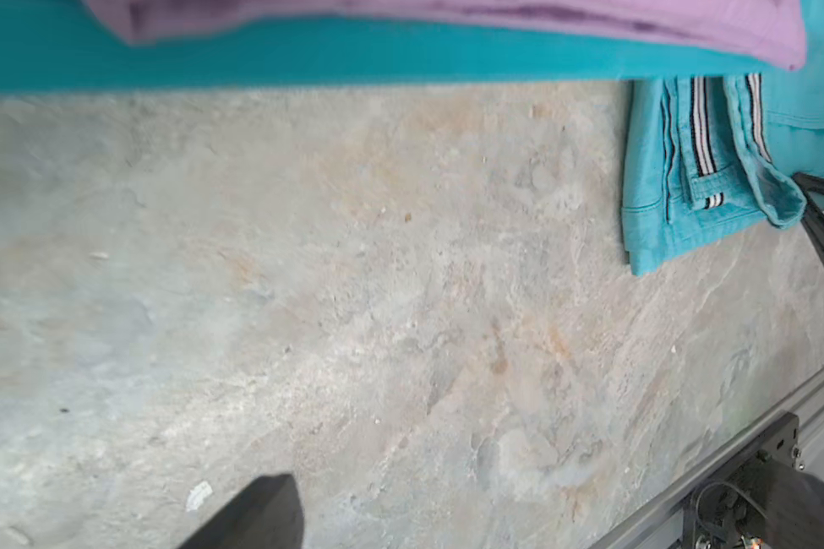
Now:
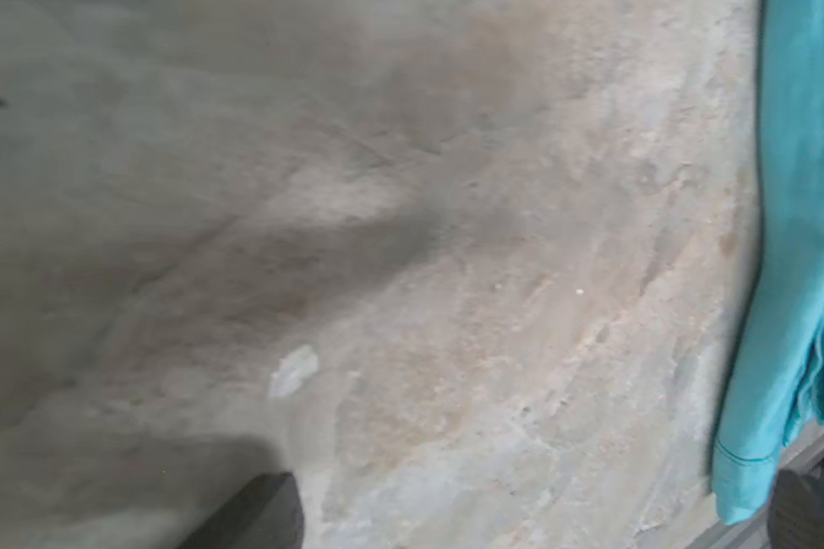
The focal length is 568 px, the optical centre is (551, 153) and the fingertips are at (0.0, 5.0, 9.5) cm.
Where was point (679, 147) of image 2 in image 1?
[432, 324]
